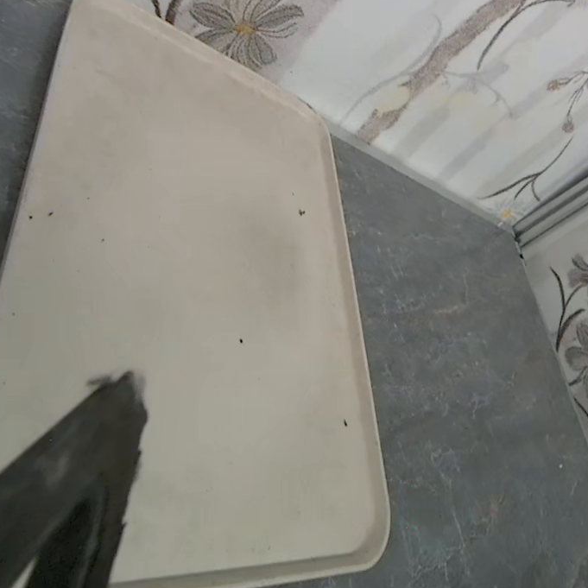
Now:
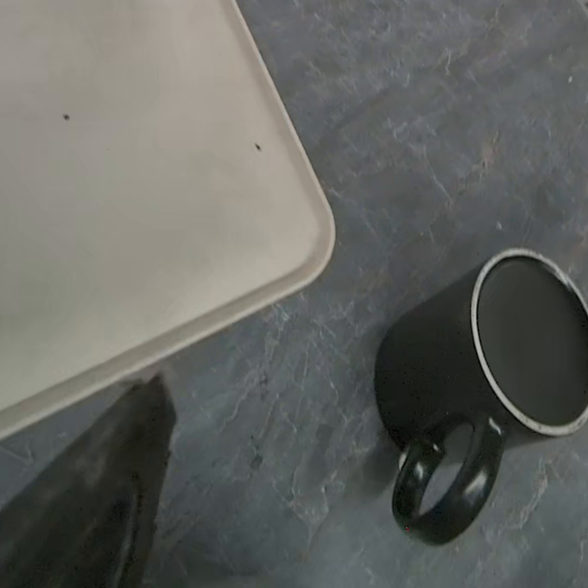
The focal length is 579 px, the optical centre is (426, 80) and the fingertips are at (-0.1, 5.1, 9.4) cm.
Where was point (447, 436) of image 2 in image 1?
out of view
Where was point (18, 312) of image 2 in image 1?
[181, 492]
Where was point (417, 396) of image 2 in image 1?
out of view
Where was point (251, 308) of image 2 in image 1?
[318, 573]
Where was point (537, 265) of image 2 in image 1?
out of view
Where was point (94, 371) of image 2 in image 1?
[214, 575]
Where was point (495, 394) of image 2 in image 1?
out of view
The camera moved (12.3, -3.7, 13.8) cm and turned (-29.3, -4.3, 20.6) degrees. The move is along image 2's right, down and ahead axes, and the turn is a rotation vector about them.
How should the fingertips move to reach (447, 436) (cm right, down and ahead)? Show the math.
Match in image 1: out of view, so can't triangulate
Estimated depth ≈ 27.5 cm
Right of the camera ≈ 1.0 cm
Down from the camera ≈ 15.8 cm
Offset = (right, down, depth) − fingertips = (1.0, 15.8, 27.5) − (-0.1, 5.1, 9.4) = (1.1, 10.7, 18.1) cm
Between the fingers? no
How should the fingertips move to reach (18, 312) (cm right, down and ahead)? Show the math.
Match in image 1: (181, 492)
Lens distortion: small
With the camera's turn undone = (181, 492) rotated by (29.3, 4.3, -20.6) degrees = (352, 180)
Disparity in x = 352 − 18 = 334 px
Pixels from centre = 352 − 426 = -74 px
Depth = (focal length × move right − pixels from centre × move ahead) / disparity = (579 × 12.3 − (-74) × 13.8) / 334 = (7121.7 − (-1021.2)) / 334 = 8142.9 / 334 = 24.4 cm
Right of the camera ≈ -17.3 cm
Down from the camera ≈ 9.2 cm
Offset = (right, down, depth) − fingertips = (-17.3, 9.2, 24.4) − (-0.1, 5.1, 9.4) = (-17.2, 4.1, 15.0) cm
Between the fingers? no
